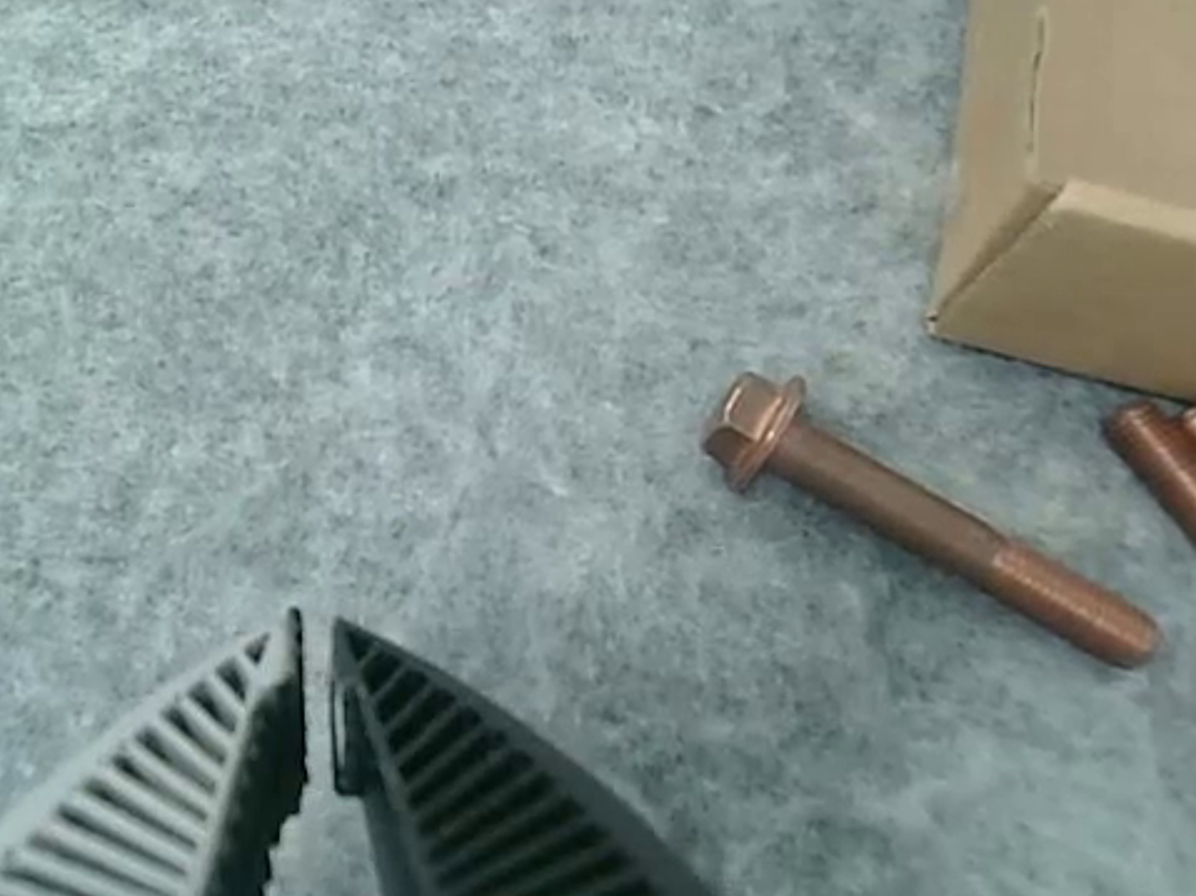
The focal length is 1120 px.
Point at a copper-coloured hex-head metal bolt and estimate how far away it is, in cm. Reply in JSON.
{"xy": [760, 435], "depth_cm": 16.5}
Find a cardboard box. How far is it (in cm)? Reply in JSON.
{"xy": [1087, 260], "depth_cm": 16.0}
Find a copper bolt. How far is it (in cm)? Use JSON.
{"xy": [1152, 443], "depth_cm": 17.3}
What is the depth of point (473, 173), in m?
0.195
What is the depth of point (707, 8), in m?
0.208
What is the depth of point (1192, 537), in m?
0.173
